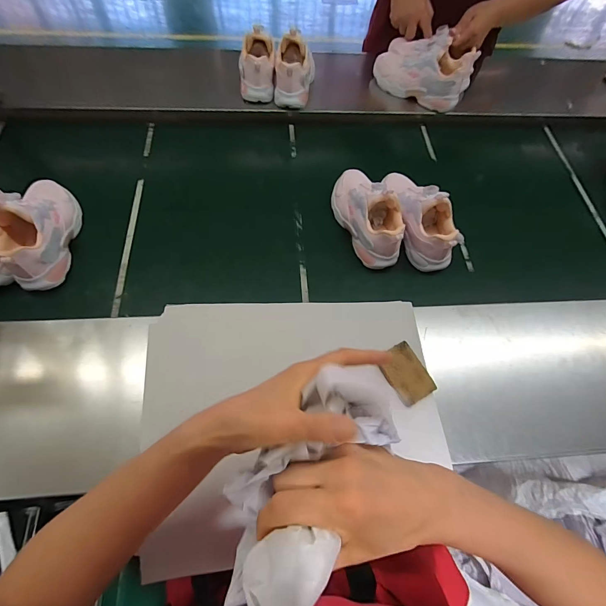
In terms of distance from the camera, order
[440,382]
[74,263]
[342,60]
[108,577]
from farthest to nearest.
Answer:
[342,60] > [74,263] > [440,382] > [108,577]

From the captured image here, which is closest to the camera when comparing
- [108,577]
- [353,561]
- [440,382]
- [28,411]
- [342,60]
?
[353,561]

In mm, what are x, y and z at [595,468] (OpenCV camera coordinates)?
(575, 325, 655)

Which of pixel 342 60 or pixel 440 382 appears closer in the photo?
pixel 440 382

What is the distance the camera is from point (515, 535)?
25.4 cm

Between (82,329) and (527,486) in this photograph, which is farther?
(82,329)

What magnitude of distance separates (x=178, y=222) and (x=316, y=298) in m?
0.298

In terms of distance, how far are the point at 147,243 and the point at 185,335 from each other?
260mm

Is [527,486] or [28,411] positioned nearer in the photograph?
[527,486]

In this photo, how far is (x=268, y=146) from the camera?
2.867 feet

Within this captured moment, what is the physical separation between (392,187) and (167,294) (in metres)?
0.462

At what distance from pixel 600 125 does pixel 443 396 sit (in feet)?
3.099

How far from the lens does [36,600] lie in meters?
0.233

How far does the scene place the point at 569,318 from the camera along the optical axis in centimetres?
56.1

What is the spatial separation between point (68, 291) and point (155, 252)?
16.4cm

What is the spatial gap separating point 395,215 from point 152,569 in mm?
593

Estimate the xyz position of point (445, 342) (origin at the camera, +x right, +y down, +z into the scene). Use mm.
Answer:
(224, 62, 522)

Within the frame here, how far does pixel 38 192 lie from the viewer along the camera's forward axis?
56.6 cm

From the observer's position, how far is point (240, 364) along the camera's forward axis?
0.446m

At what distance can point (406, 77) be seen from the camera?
2.482ft

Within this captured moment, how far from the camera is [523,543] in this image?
9.99 inches

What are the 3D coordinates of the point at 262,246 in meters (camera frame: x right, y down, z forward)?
(-0.075, -0.105, 0.609)

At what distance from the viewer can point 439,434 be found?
401 millimetres
